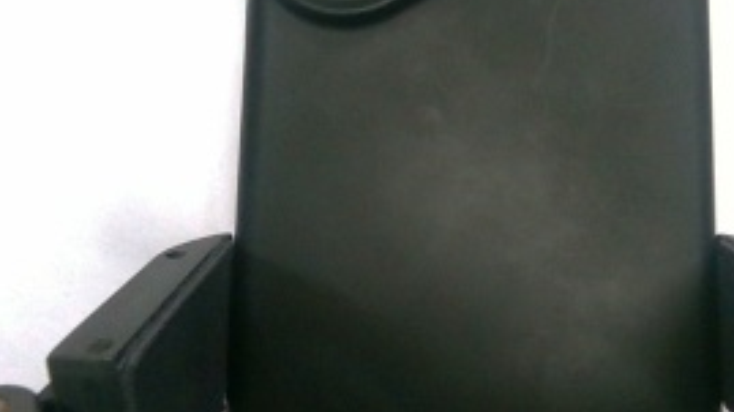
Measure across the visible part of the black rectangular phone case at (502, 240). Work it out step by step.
True size ≈ 6.8 cm
Opposite edges: (238, 240), (710, 240)
Size in pixels = 710 − 238 = 472 px
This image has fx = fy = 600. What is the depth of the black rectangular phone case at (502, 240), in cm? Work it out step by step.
Distance = focal length × true size ÷ size in pixels = 600 × 6.8 ÷ 472 = 8.6 cm
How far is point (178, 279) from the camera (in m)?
0.07
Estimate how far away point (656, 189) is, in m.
0.09
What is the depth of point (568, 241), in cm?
8.5
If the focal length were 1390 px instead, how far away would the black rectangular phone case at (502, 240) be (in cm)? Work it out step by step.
Distance = focal length × true size ÷ size in pixels = 1390 × 6.8 ÷ 472 = 20.0 cm
